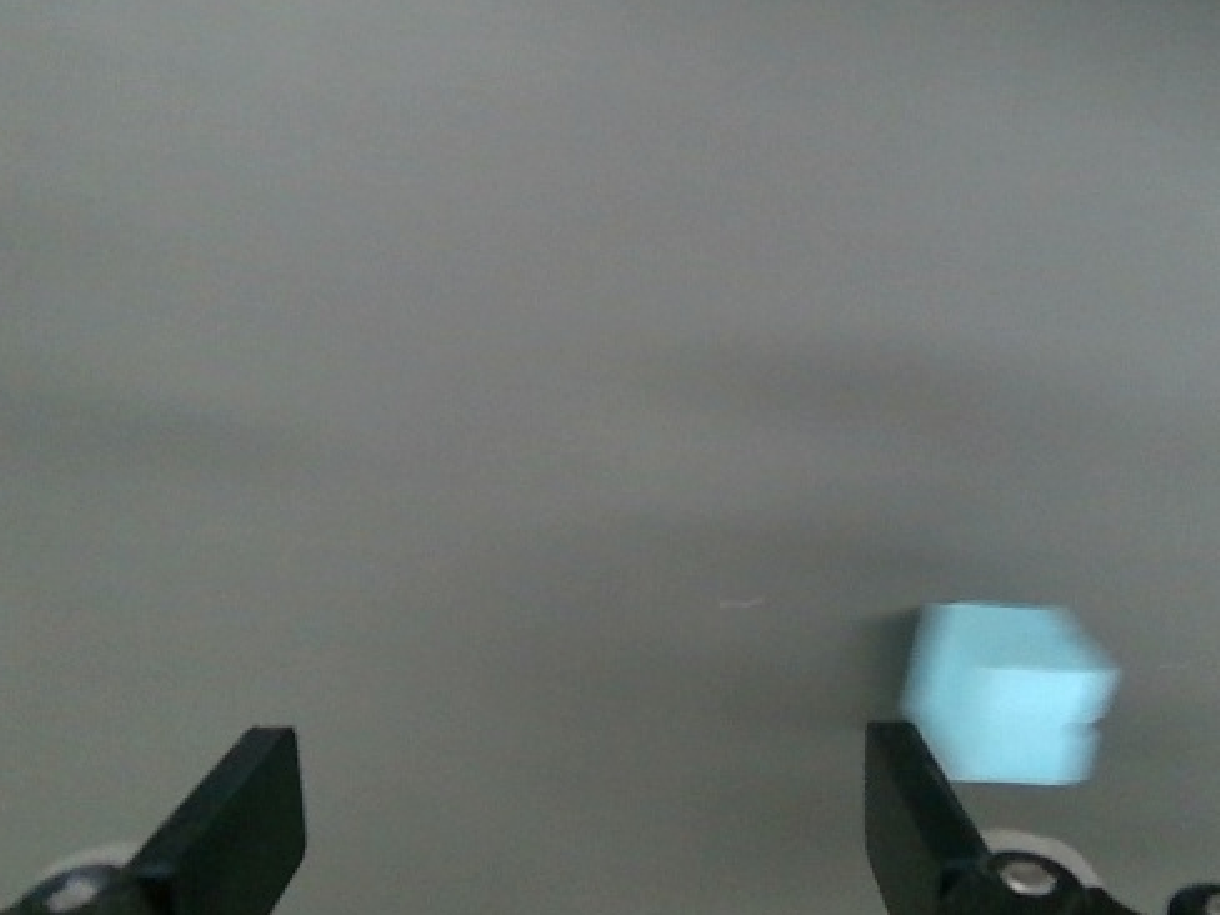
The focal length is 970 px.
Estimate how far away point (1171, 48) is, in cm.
40.8
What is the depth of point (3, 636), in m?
0.47
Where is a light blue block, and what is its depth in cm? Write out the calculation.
Pixel: (1008, 683)
Edge pixels: (1003, 780), (1014, 606)
Apparent span = sqrt((1014 - 1003)**2 + (780 - 606)**2) = 174 px
Actual span ~ 8.4 cm
Distance = focal length * actual span / apparent span = 970 * 8.4 / 174 = 46.8 cm
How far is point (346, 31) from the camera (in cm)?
39.6
